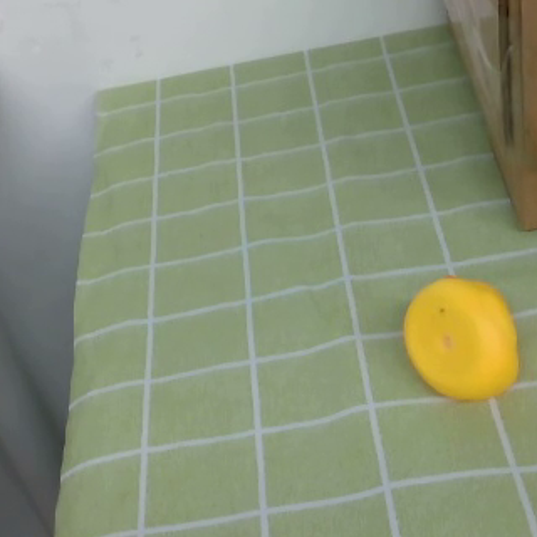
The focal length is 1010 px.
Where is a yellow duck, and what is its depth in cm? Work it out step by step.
Location: (462, 339)
Opposite edges: (461, 279), (461, 400)
Span in the image = 400 - 279 = 121 px
Actual span ≈ 5.0 cm
Depth = focal length * actual span / span in the image = 1010 * 5.0 / 121 = 41.7 cm
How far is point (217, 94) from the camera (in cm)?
67.1
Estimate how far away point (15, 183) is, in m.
0.76
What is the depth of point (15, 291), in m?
0.82
